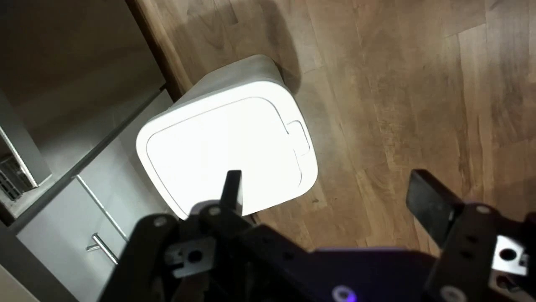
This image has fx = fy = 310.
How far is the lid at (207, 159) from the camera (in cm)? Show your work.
True span ≈ 39.1 cm
Endpoints: (144, 166), (311, 149)
Span in pixels = sqrt((311 - 144)^2 + (166 - 149)^2) = 168 px
Depth = focal length * true span / span in pixels = 310 * 39.1 / 168 = 72.1 cm
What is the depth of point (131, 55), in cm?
91.6
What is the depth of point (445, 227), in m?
0.129
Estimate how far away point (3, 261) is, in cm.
38.9
